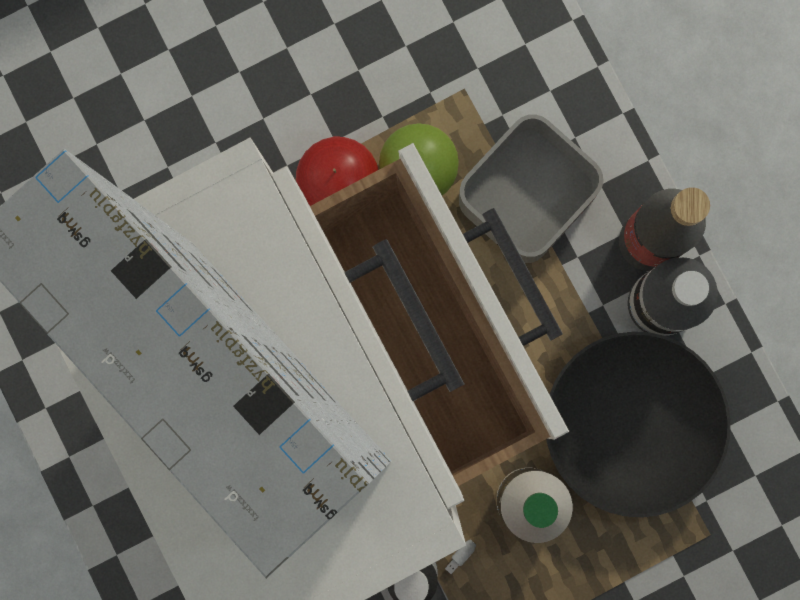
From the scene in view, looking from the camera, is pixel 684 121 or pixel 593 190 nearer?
pixel 593 190

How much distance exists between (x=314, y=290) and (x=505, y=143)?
0.564 meters

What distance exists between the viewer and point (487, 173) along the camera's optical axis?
4.503ft

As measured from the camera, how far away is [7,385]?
4.498ft

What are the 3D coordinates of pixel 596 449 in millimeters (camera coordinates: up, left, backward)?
(-147, -194, -1344)

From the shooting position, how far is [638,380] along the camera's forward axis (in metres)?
1.349

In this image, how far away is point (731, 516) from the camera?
1342 millimetres

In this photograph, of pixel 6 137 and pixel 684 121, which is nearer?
pixel 6 137

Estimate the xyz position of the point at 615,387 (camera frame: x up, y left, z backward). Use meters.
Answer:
(-0.087, -0.213, -1.349)

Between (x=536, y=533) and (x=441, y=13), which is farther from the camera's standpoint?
(x=441, y=13)

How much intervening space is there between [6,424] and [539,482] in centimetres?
127.7

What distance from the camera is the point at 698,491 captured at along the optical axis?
1294 mm

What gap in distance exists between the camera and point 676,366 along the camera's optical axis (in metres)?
1.334

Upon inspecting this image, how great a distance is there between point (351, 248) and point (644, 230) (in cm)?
29.1

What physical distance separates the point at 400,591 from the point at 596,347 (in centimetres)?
30.7

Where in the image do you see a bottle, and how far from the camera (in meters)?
(673, 297), 1.218 meters

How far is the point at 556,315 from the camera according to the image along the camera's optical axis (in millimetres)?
1362

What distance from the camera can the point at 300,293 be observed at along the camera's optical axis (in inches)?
32.71
